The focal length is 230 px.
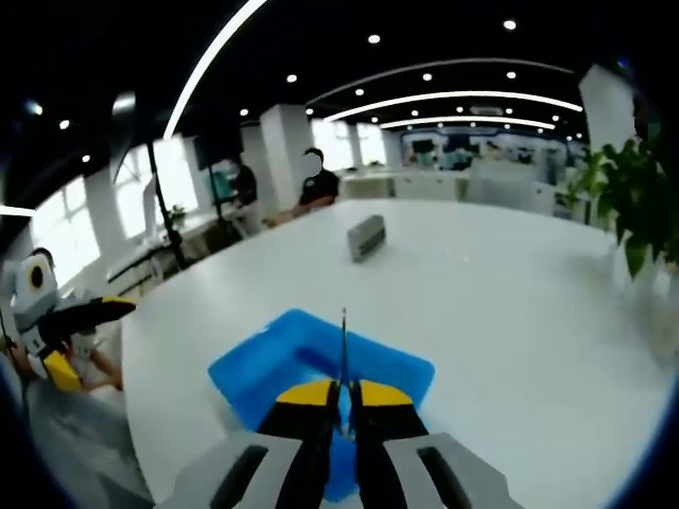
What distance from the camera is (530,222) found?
0.539 meters

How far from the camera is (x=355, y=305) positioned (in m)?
0.324

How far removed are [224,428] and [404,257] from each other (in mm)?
419

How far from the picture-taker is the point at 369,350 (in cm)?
18.1

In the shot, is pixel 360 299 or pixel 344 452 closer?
pixel 344 452

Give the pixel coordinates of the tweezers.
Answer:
(344, 348)

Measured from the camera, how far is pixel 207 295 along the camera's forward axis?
0.423 meters

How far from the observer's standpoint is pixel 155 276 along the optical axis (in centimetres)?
169.3

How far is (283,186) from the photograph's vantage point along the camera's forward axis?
3595mm

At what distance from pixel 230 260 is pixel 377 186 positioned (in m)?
2.845

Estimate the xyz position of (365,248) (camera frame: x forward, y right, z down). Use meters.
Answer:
(0.449, 0.046, -0.045)

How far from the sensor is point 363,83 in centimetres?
295.6

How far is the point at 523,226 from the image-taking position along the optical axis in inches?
20.06

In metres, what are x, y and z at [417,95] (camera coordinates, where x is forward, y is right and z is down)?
(3.260, 1.478, -3.470)

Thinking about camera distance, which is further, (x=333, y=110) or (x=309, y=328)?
(x=333, y=110)

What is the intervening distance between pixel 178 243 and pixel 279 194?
130.79 inches

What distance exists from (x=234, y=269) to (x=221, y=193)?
4.521 feet

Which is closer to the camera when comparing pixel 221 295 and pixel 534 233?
pixel 221 295
